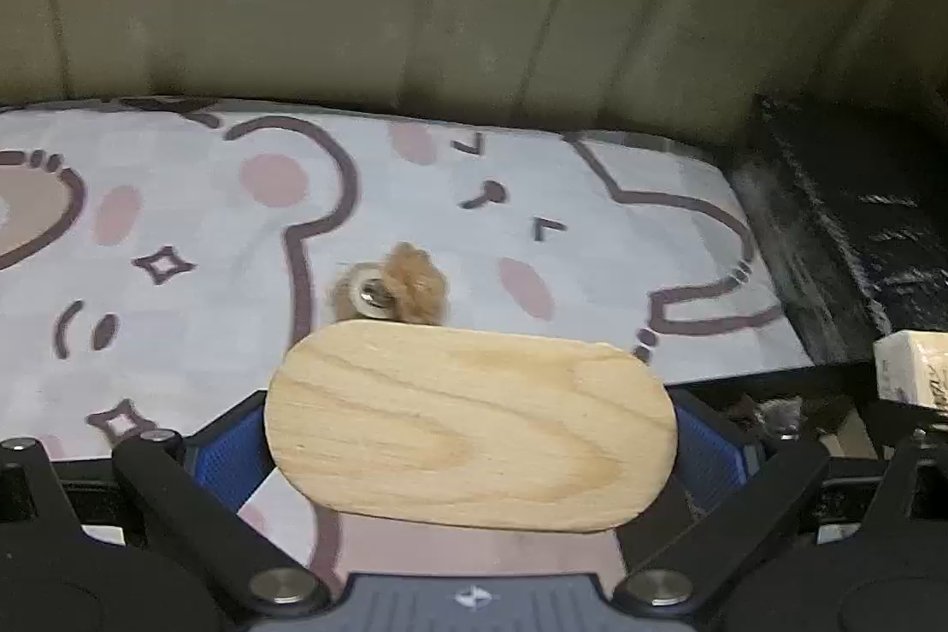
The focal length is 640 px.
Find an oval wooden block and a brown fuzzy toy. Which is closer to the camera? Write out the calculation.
Oval wooden block: pixel (422, 424), depth ~ 12.3 cm
Brown fuzzy toy: pixel (403, 289), depth ~ 32.8 cm
Compare the depths: 12.3 < 32.8
Closer: oval wooden block
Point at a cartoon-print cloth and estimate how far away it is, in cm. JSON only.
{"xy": [80, 274], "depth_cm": 31.8}
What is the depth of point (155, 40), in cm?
38.6
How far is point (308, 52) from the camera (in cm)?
41.9
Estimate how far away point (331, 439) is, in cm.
12.2
